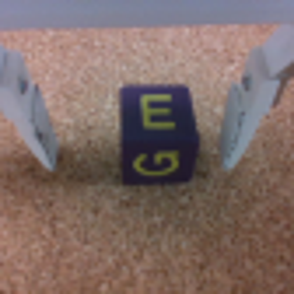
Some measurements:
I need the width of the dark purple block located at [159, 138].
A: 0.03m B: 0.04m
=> A
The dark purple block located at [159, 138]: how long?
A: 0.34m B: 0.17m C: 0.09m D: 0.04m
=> D
